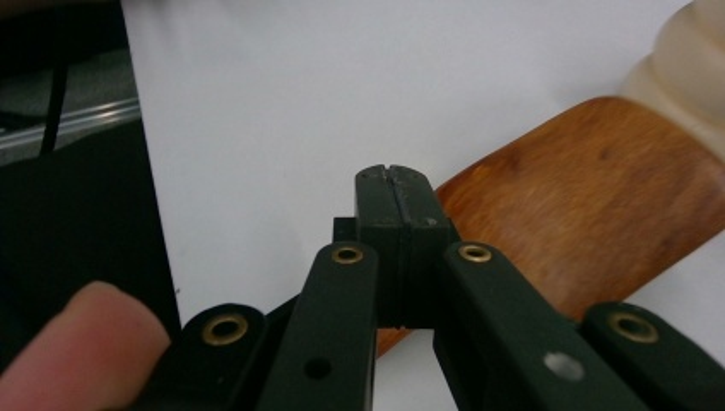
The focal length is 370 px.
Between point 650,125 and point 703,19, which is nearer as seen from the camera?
point 650,125

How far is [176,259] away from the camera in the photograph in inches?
7.15

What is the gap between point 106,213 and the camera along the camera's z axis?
0.922ft

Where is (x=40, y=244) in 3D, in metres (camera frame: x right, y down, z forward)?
(-0.236, 0.029, 0.271)

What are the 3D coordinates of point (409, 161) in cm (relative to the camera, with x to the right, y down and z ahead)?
(2.8, -2.5, 21.9)

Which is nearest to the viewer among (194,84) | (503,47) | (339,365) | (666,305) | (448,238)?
(339,365)

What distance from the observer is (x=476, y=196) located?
162 millimetres

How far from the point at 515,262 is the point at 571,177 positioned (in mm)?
47

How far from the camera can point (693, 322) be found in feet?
0.559

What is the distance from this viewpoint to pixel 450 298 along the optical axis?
0.237 ft

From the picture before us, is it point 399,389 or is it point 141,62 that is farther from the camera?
point 141,62

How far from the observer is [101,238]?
27.1 centimetres

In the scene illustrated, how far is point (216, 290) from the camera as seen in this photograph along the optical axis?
173 millimetres

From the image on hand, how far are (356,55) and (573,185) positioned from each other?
180mm

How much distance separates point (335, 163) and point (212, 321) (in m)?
0.161

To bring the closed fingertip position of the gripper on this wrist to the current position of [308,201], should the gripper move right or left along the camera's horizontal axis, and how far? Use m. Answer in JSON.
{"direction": "left", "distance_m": 0.038}

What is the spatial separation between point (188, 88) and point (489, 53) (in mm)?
217

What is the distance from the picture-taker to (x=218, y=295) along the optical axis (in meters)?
0.172

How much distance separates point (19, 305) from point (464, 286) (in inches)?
12.25

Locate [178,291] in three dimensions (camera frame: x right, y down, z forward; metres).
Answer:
(-0.085, 0.041, 0.173)

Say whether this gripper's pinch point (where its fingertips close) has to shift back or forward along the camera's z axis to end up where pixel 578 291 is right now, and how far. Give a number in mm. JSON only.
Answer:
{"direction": "forward", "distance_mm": 32}

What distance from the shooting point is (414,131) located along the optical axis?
23.2cm

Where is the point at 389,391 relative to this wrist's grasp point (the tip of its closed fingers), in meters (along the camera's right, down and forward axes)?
(0.002, 0.070, 0.040)

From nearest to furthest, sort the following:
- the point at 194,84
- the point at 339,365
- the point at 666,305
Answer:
the point at 339,365 → the point at 666,305 → the point at 194,84

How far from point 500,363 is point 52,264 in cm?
31.8

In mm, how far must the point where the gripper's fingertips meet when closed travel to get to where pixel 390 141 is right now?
124

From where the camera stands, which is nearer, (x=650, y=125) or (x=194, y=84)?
(x=650, y=125)
